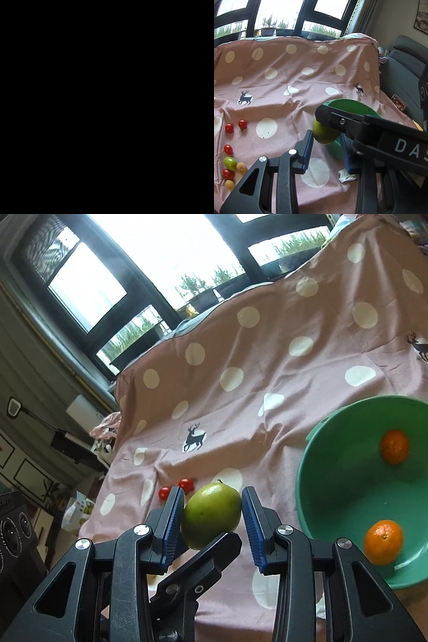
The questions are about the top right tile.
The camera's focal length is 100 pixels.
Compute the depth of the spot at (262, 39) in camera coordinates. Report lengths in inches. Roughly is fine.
Looks like 17 inches.
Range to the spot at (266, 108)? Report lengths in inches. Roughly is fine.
Estimated at 11 inches.
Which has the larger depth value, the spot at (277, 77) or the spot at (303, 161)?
That would be the spot at (277, 77).
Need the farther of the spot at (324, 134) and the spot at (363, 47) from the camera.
The spot at (363, 47), I'd say.
